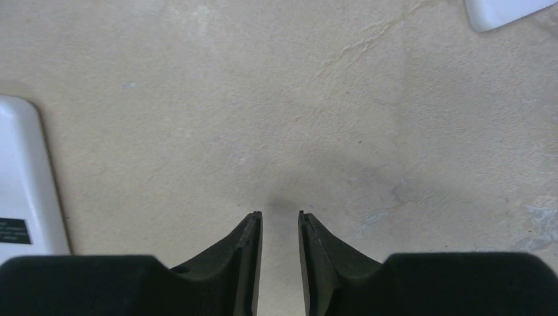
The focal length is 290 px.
Query: Robot self-check: advance 3 cm in gripper direction; still short of the small white plastic cover located at (493, 13)? Yes or no?
Result: yes
Query: you're the gripper. is the black label located at (14, 235) less than 6 cm from your fingertips? Yes or no?
Result: no
Query: Operator check: the small white plastic cover located at (493, 13) left or right of TCP?
Result: right
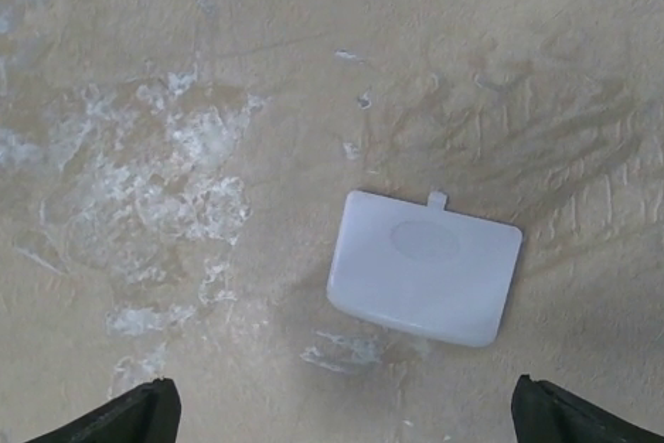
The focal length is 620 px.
Query: Robot self-check: advance 8 cm in gripper direction; still short of the small white plastic cover located at (424, 258)? Yes or no?
Result: no
Query: Operator check: the small white plastic cover located at (424, 258) left or right of TCP?
Result: right
